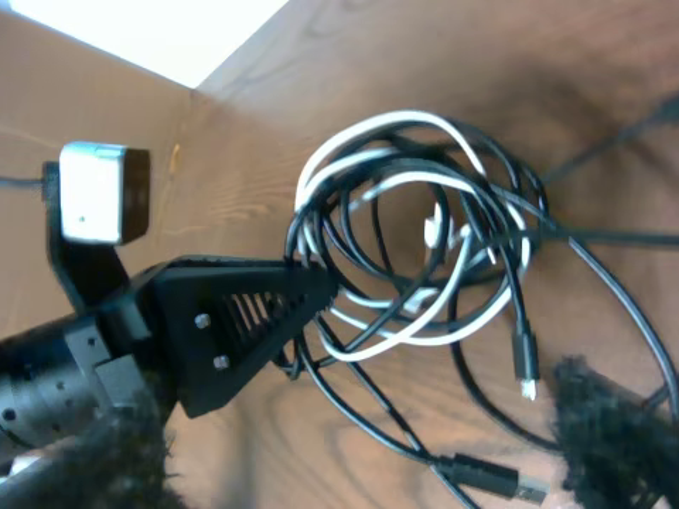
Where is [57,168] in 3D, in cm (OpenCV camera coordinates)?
(-11.3, -3.4, 18.3)

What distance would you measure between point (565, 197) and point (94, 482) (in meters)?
0.267

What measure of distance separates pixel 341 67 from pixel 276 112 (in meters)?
0.148

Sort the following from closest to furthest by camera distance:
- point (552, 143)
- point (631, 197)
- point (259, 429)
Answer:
point (631, 197), point (552, 143), point (259, 429)

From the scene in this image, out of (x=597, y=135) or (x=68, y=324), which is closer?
(x=68, y=324)

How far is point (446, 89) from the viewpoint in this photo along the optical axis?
36.7 centimetres

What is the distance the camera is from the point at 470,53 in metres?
0.354

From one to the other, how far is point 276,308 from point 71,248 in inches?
3.58

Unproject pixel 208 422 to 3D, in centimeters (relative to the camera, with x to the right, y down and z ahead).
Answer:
(-16.7, 21.4, 58.6)

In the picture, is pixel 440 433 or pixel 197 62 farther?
pixel 197 62

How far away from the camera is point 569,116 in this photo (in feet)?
0.900

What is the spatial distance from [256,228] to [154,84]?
593 mm

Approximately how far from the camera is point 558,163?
0.900ft

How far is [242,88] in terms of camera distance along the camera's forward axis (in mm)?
761

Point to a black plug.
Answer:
(488,478)

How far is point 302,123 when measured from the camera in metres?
0.559

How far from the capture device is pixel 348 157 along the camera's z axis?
211 millimetres

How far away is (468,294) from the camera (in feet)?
0.983
